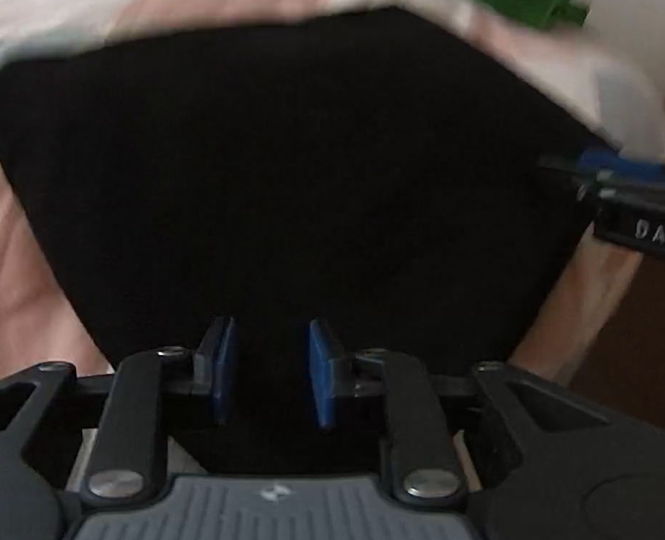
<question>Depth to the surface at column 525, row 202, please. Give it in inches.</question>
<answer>9.5 in</answer>
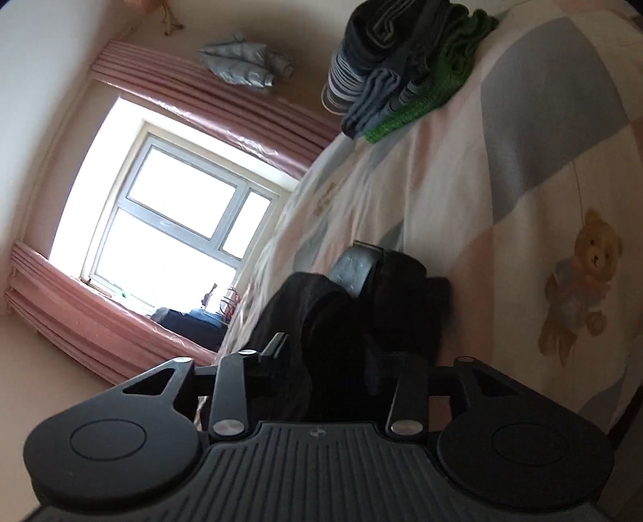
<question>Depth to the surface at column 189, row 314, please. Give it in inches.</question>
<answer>96.7 in</answer>
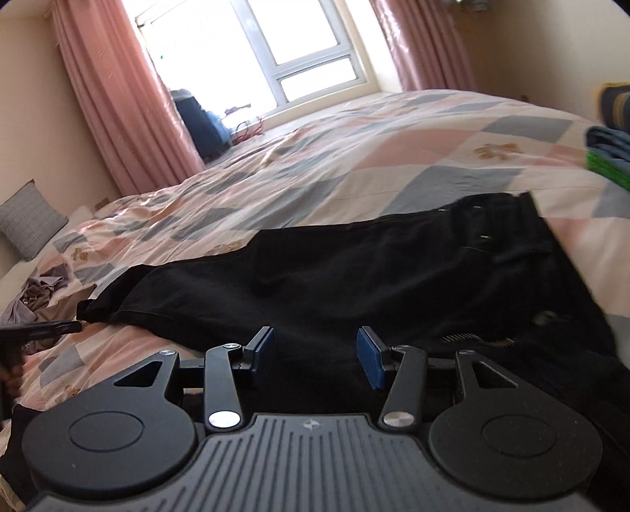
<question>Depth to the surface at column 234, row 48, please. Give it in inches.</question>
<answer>79.9 in</answer>
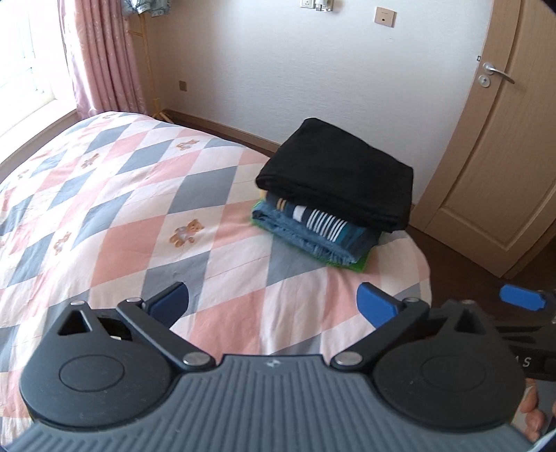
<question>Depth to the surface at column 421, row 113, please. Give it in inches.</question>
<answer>41.7 in</answer>
